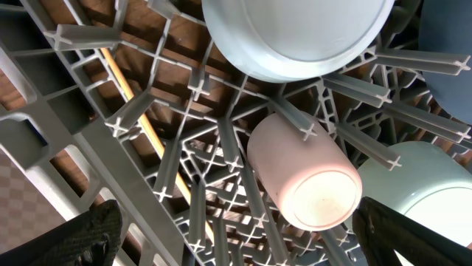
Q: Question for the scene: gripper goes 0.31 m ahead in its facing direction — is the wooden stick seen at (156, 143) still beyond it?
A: No
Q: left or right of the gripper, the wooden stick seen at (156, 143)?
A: Left
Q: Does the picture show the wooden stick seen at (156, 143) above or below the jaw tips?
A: Above
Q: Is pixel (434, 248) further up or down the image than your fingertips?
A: Down
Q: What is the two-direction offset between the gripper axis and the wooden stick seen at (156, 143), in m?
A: Left: 0.074 m; down: 0.033 m
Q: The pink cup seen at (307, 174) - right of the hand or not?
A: Yes
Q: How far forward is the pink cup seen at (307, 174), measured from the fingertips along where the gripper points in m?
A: Approx. 0.054 m
